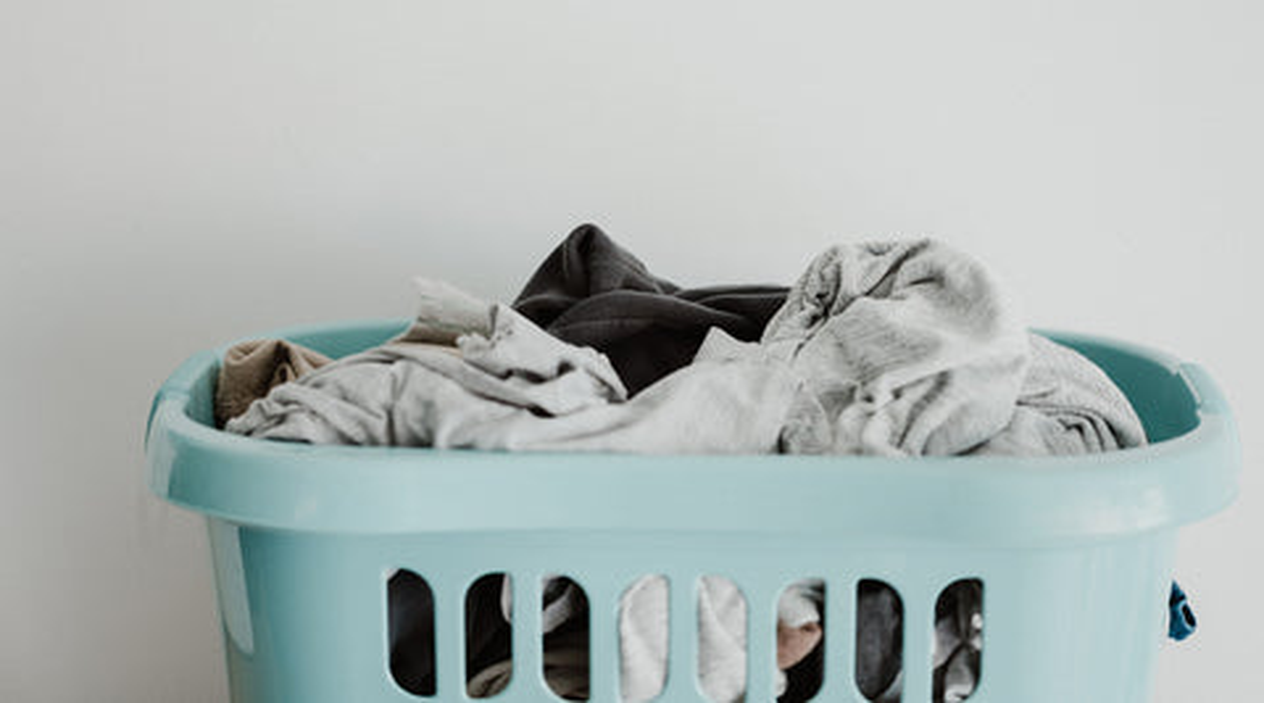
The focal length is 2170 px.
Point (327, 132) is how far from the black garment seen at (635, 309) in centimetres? 38.1 cm
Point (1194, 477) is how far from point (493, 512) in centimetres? 34.4 cm
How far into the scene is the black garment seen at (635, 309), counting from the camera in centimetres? 123.8 cm
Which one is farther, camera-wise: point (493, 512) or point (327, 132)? point (327, 132)
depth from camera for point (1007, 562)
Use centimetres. 106.5 cm
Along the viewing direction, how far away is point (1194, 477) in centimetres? 106.4 cm
